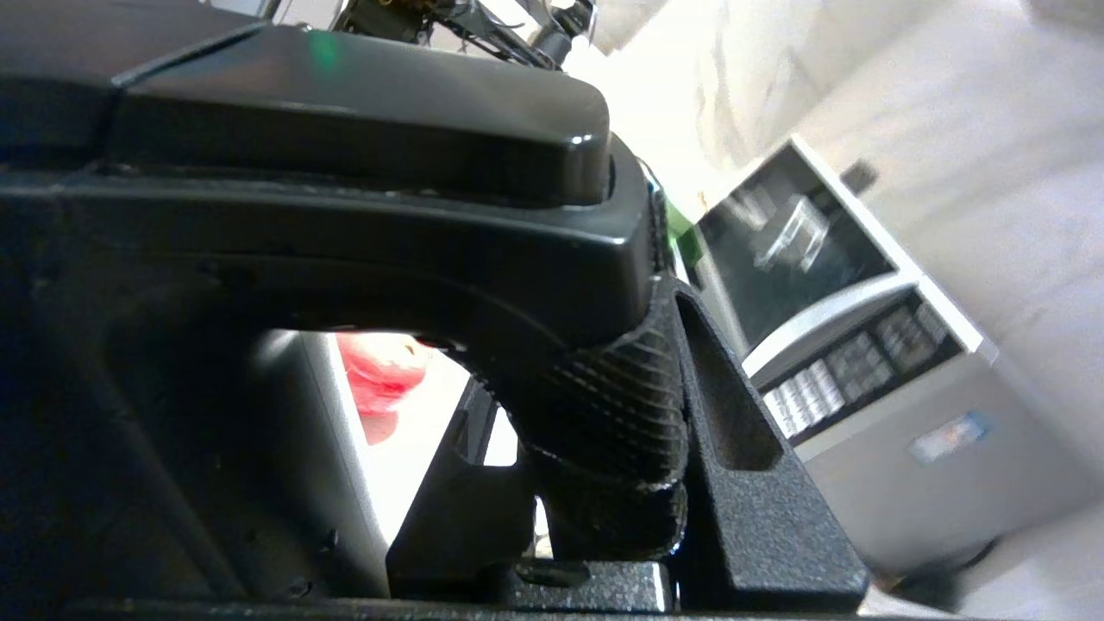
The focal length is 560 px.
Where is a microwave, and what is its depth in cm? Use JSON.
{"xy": [914, 417], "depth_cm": 53.9}
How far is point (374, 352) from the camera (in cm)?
33.7
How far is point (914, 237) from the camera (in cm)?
97.2
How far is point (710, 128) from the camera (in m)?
1.478
